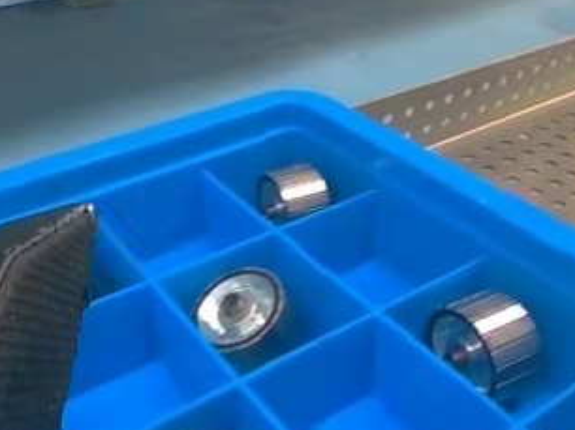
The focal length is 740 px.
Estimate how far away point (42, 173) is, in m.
0.284
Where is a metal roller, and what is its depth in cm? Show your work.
Position in the image: (483, 335)
Opposite edges: (448, 304), (532, 373)
Span in the image = √((532 - 448)² + (373 - 304)²) = 109 px
True span ≈ 3.4 cm
Distance = focal length × true span / span in the image = 740 × 3.4 / 109 = 23.1 cm
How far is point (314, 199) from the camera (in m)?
0.307
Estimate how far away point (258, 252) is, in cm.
27.1
